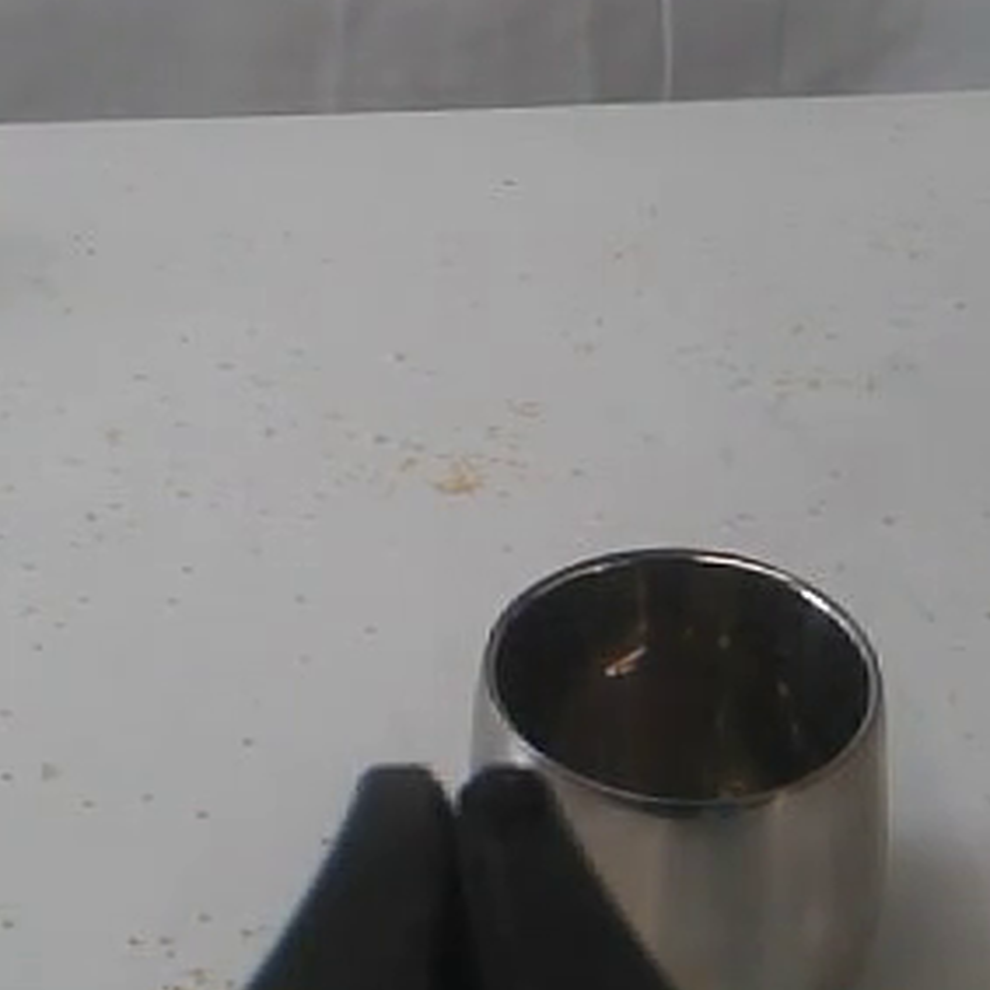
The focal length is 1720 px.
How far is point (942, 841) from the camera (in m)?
0.352
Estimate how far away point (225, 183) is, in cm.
66.8
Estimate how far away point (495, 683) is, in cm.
29.4
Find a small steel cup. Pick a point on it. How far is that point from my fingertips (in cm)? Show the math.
Where the fingertips would meet: at (454, 894), depth ≈ 12.0 cm
Small steel cup: at (694, 701), depth ≈ 32.9 cm
Forward = object depth - fingertip depth = 32.9 - 12.0 = 20.9 cm
Right of the fingertips ≈ 4.9 cm
Down from the fingertips ≈ 1.9 cm
Distance = √(forward² + right² + down²) = √(20.9² + 4.9² + 1.9²) = 21.6 cm
